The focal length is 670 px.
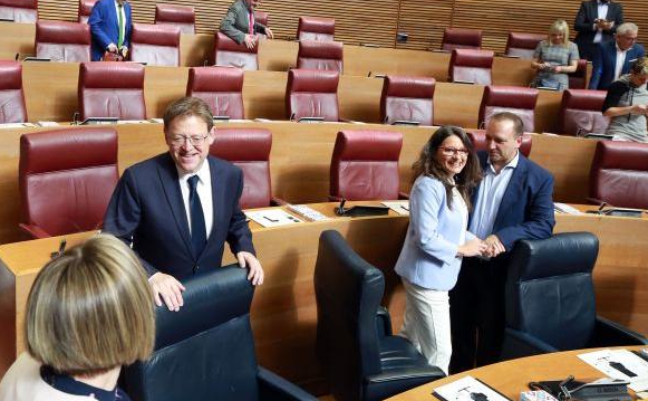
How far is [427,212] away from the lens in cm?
220

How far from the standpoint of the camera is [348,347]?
196 cm

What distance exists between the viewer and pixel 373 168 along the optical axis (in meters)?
3.55

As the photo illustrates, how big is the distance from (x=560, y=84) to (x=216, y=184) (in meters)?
4.24

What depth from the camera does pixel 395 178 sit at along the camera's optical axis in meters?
3.61

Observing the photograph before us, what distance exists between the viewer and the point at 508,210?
2585 millimetres

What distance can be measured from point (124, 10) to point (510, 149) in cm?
347

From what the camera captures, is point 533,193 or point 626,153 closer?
point 533,193

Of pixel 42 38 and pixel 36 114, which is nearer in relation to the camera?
pixel 36 114

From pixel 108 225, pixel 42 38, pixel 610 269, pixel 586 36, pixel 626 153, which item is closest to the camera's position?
pixel 108 225

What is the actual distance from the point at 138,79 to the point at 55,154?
145 cm

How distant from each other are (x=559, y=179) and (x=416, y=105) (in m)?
1.11

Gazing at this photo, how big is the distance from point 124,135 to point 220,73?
3.50ft

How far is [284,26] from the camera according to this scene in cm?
757

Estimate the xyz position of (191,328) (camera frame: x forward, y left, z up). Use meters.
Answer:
(1.66, 0.33, -0.32)

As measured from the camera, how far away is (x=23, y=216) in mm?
2603

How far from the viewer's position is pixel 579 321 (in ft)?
8.12

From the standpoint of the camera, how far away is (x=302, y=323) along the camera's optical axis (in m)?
2.64

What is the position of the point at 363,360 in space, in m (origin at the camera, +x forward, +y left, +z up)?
(1.90, -0.11, -0.46)

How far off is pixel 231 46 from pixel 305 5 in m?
2.50

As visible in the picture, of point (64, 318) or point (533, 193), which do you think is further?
point (533, 193)

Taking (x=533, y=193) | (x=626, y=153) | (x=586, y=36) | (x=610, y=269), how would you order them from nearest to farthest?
(x=533, y=193) → (x=610, y=269) → (x=626, y=153) → (x=586, y=36)

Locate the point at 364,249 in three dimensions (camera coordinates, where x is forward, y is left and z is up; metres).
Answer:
(2.78, -0.17, -0.20)
